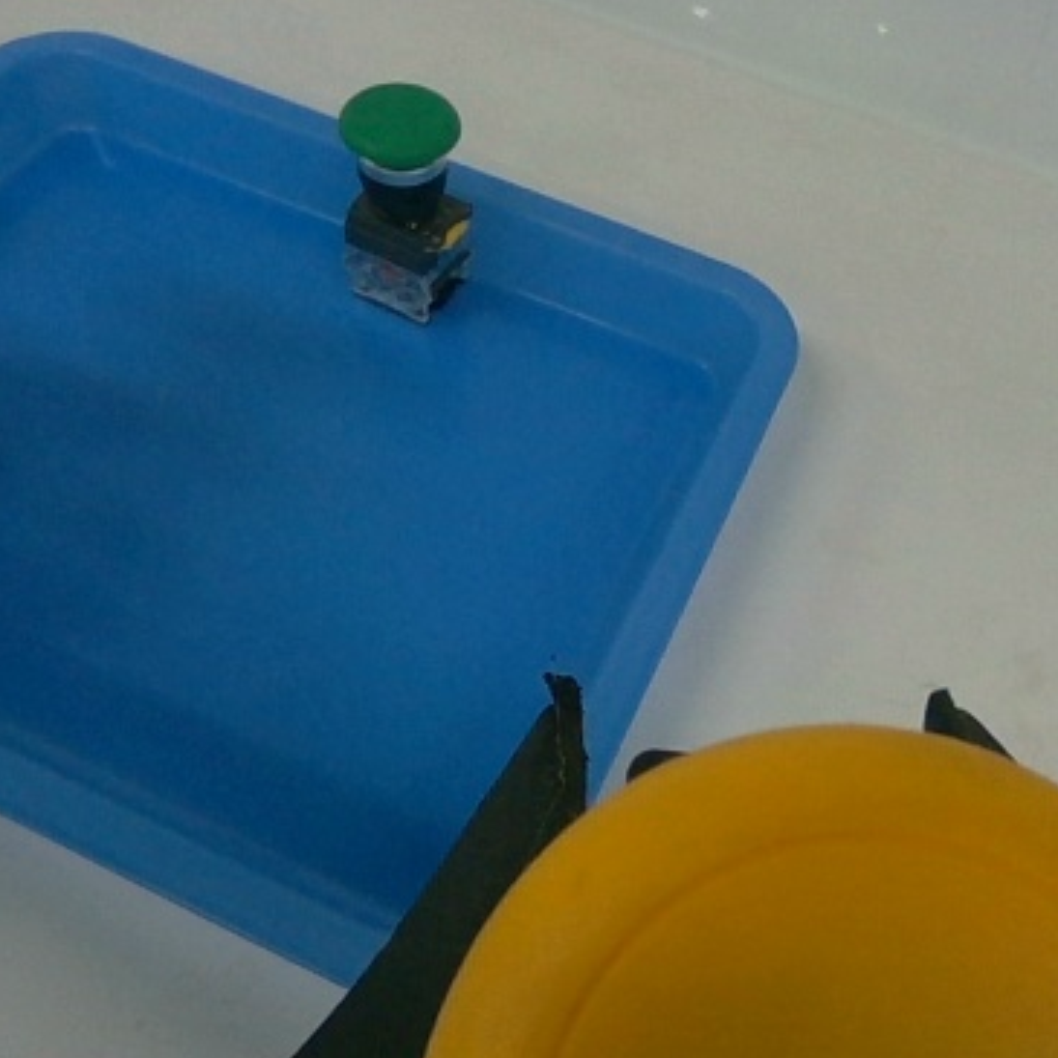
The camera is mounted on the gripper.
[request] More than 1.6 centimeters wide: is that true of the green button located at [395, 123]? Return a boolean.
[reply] true
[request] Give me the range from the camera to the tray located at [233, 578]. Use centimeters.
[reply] about 34.5 centimeters
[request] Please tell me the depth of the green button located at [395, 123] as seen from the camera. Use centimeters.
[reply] about 36.3 centimeters
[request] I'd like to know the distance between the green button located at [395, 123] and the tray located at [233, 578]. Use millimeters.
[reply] about 149 millimeters
